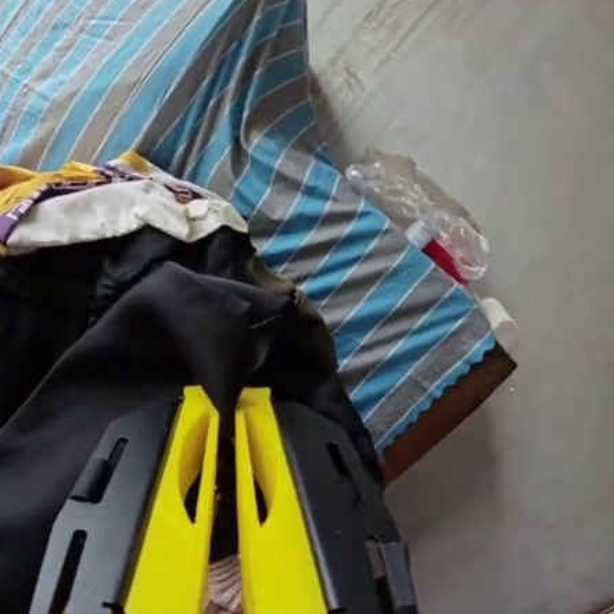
The depth gap between the surface at (449, 119) and the farther surface at (501, 531) is 265 mm.
Looking through the camera, the surface at (428, 431) is about 1068 mm away.
The estimated distance from the surface at (146, 564) to the surface at (449, 119) is 1827 mm.
Of the two, the surface at (340, 89) and the surface at (72, 101), the farther is the surface at (340, 89).
The image puts the surface at (146, 564) at a depth of 56 mm.
Looking through the camera, the surface at (88, 268) is about 579 mm away.
